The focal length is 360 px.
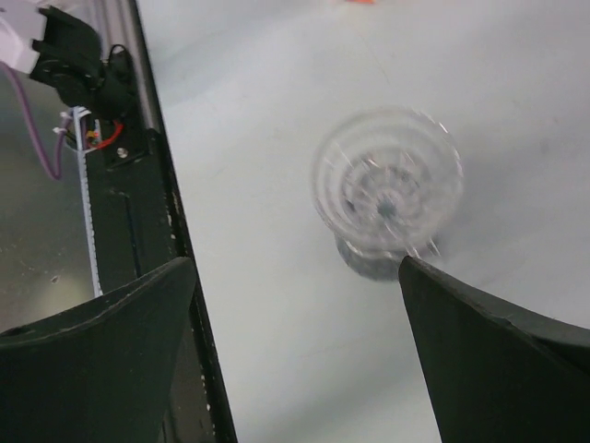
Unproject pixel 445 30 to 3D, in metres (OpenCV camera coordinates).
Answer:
(0.190, -0.249, 0.461)

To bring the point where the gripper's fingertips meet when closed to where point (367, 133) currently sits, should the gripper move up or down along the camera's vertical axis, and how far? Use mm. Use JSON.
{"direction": "up", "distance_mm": 87}

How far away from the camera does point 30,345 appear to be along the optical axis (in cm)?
6.2

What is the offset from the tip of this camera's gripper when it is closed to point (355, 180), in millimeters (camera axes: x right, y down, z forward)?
(48, -53, 154)

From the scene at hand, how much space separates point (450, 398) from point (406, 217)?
197 millimetres

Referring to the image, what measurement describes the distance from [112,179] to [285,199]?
26.4 centimetres

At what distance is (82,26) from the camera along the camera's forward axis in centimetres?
43.9

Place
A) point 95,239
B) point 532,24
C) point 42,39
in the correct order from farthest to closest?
1. point 95,239
2. point 532,24
3. point 42,39

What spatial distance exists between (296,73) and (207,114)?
138mm

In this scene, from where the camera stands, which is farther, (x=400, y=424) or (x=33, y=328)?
(x=400, y=424)

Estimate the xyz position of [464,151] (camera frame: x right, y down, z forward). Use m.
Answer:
(0.192, -0.083, 0.416)

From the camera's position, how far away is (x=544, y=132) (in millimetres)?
401

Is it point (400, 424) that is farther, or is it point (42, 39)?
point (42, 39)

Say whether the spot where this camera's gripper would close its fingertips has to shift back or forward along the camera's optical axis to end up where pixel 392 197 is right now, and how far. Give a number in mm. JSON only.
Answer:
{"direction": "forward", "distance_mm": 172}

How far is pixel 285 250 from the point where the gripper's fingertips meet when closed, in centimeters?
28.7

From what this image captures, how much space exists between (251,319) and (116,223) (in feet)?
0.78

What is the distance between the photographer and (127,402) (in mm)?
92

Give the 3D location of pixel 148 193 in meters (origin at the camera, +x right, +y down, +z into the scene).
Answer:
(-0.209, -0.042, 0.500)

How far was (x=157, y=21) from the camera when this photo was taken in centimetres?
59.0

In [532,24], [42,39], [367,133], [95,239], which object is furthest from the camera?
[95,239]

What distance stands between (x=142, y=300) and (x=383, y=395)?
0.34m

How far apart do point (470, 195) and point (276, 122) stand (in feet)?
0.85

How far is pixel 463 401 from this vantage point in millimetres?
93

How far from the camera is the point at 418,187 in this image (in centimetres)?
29.1

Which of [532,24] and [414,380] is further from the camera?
[532,24]

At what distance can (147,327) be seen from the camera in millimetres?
105

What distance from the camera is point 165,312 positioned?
11.7 cm
